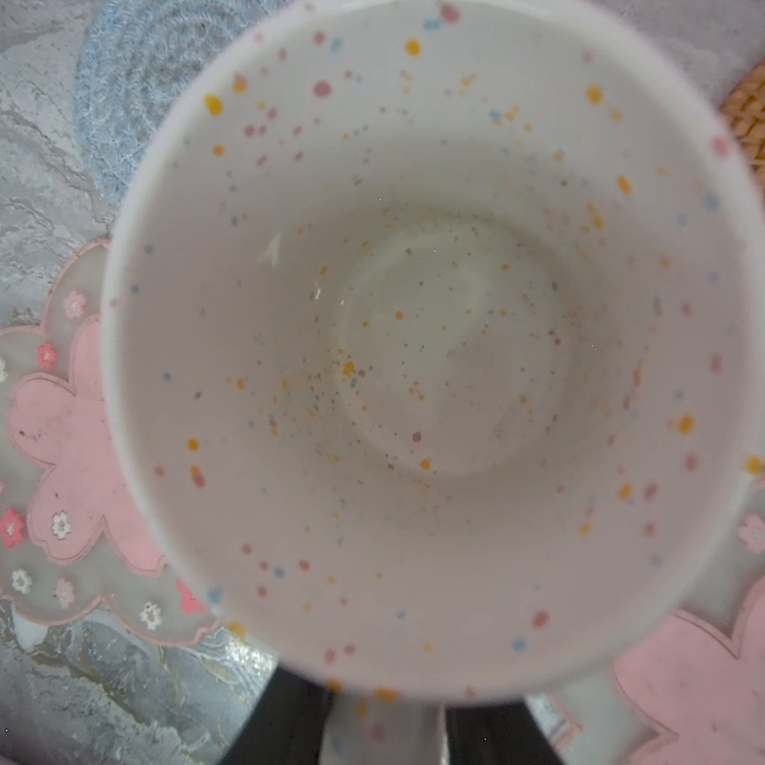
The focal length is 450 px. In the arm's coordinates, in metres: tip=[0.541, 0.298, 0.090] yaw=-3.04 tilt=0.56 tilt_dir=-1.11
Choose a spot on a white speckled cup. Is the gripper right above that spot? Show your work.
White speckled cup: at (444, 314)
Going straight down, the gripper lands at: (423, 517)
Gap right in the image ≈ 0.010 m
Gap up in the image ≈ 0.062 m
Image right, in the arm's axes = (cos(yaw), sin(yaw)) = (cos(-3.04), sin(-3.04)) = (-0.995, -0.101)
Image up, in the arm's axes = (-sin(yaw), cos(yaw)) = (0.101, -0.995)
Move = gap right * image right + gap up * image up = 0.010 * (-0.995, -0.101) + 0.062 * (0.101, -0.995) = (-0.004, -0.063) m
Goal = tip + move = (0.541, 0.298) + (-0.004, -0.063) = (0.537, 0.235) m
Distance to move = sqrt((-0.004)^2 + (-0.063)^2) = 0.063 m
Lined up (within 0.02 m)? 0.063 >= 0.02, so no
